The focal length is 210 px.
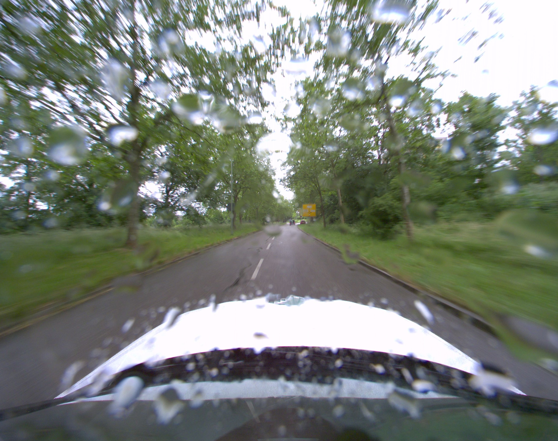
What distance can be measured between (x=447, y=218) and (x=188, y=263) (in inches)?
458

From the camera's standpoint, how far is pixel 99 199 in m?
27.7

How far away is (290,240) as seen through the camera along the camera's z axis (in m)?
16.6

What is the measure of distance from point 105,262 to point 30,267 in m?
1.73

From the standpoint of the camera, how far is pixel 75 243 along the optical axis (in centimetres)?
811

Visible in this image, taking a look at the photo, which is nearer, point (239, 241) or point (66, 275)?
point (66, 275)

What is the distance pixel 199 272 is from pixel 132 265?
212cm

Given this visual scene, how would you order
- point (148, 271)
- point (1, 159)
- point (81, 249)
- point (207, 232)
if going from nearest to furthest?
point (148, 271) → point (81, 249) → point (1, 159) → point (207, 232)

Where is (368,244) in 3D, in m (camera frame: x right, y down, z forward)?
(4.34, 1.25, 10.61)

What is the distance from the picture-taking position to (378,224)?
1556cm

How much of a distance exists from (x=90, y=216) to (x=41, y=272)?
29.4 m

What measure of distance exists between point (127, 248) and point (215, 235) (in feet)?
39.1

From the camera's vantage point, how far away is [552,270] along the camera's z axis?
4320 millimetres

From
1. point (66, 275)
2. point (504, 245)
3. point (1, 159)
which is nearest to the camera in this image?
point (66, 275)

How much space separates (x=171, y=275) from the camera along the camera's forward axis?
644 centimetres

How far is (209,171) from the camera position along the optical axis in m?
14.6

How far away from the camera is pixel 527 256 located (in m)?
4.76

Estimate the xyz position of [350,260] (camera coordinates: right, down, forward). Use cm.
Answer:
(266, 161, 825)

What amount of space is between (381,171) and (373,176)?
0.99m

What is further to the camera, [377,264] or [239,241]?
[239,241]

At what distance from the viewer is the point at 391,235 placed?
37.8 feet

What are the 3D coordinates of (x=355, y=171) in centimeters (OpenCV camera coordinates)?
(663, -430, 1902)

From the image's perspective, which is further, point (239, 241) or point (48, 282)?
point (239, 241)
